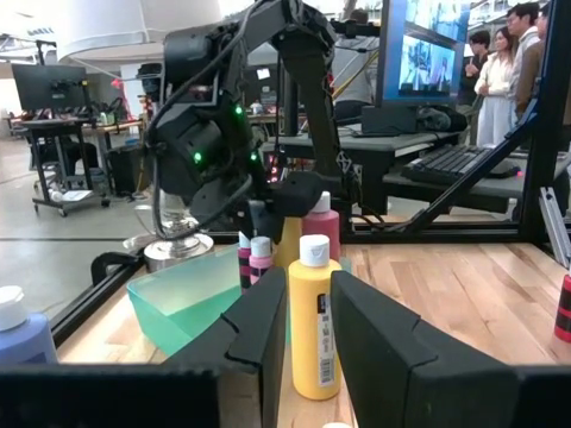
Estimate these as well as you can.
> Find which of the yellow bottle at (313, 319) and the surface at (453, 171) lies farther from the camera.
The surface at (453, 171) lies farther out.
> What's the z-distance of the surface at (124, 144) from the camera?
Somewhere near 386.4 cm.
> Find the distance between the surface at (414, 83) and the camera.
Close to 115.1 cm.
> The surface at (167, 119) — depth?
That's 35.1 cm.
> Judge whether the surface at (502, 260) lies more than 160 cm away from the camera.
nope
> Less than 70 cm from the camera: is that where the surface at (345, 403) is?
yep
